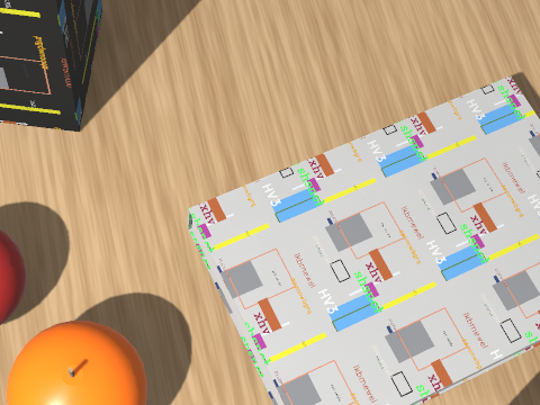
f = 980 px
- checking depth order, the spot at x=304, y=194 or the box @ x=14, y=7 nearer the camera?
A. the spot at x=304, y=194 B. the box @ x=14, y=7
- B
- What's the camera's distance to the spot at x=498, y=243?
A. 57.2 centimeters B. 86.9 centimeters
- A
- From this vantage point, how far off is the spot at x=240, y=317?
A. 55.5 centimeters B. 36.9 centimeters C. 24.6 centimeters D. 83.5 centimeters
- A
